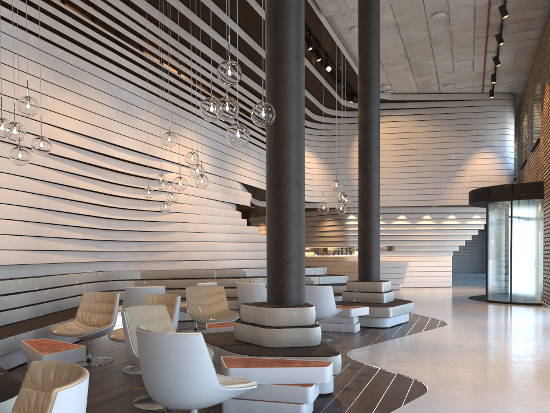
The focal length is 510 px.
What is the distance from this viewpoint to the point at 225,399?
2.94 m

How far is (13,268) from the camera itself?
633 cm

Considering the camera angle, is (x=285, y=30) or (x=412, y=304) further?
(x=412, y=304)

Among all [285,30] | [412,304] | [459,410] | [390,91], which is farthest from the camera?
[390,91]

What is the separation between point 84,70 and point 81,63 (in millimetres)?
88

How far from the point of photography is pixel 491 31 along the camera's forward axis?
39.9 feet

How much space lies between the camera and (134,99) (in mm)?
8491

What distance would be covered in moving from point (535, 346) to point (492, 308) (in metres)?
4.65

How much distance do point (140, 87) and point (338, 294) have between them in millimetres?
5293

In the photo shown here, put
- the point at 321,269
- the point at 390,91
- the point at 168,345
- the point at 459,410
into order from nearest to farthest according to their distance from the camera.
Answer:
the point at 168,345, the point at 459,410, the point at 321,269, the point at 390,91

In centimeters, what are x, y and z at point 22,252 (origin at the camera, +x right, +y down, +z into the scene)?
(-314, 57, 629)

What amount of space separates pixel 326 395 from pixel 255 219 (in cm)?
1683

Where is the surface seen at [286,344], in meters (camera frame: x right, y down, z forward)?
(0.11, 1.22, 4.47)

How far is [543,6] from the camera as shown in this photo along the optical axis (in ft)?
36.2

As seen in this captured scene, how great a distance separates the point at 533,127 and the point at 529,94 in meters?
1.49

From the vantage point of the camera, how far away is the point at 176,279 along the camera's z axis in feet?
31.4

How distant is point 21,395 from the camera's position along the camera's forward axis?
2.00 meters

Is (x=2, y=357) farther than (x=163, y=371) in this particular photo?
Yes

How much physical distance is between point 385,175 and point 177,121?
353 inches

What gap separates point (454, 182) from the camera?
54.3 ft

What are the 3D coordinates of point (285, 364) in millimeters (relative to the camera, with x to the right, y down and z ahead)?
(78, 1181, 3754)

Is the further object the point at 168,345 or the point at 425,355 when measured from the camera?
the point at 425,355

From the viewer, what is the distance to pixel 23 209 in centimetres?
632
